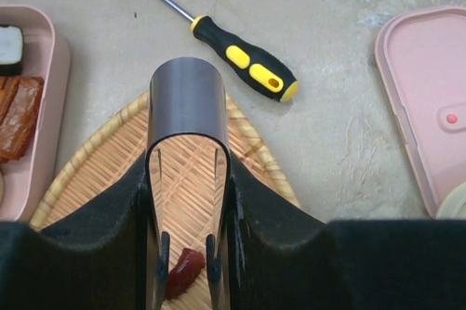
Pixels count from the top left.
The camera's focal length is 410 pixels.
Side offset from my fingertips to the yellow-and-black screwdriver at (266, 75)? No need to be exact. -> Estimate: 6 cm to the right.
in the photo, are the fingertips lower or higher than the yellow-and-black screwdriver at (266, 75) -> The fingertips are lower in the photo.
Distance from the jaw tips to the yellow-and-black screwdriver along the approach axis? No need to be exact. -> Approx. 14 cm.
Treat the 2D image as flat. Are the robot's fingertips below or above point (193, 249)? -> In the 2D image, the robot's fingertips are above point (193, 249).
